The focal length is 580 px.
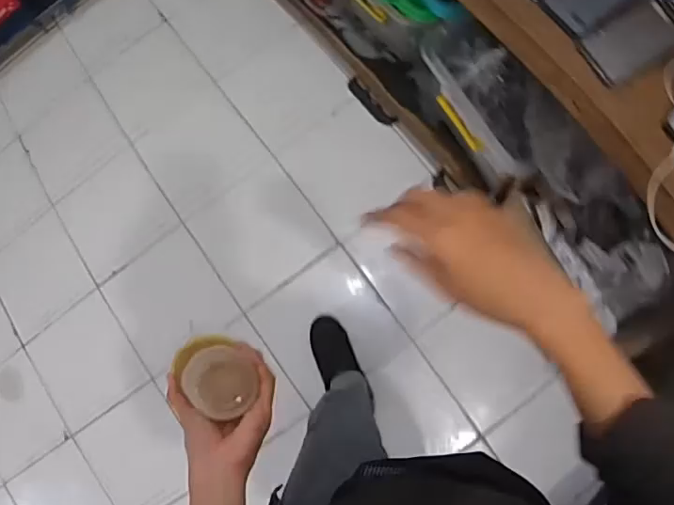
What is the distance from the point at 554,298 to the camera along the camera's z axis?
1.196 ft

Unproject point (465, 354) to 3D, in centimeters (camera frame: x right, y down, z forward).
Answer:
(33.0, 25.9, 144.3)

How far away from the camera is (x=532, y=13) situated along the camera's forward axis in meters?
0.705

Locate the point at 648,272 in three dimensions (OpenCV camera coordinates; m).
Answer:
(0.638, 0.040, 1.063)

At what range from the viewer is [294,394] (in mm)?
1419

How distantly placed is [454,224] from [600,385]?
15.2cm

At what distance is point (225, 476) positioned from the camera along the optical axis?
1.443ft

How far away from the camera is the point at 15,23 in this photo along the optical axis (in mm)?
1693

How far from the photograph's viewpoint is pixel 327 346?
4.618ft

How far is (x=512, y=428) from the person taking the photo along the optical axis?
4.649 feet

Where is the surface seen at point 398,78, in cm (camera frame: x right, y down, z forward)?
(16.3, -44.9, 144.9)

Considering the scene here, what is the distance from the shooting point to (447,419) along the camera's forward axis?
139.5 centimetres

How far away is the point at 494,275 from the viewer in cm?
36.5
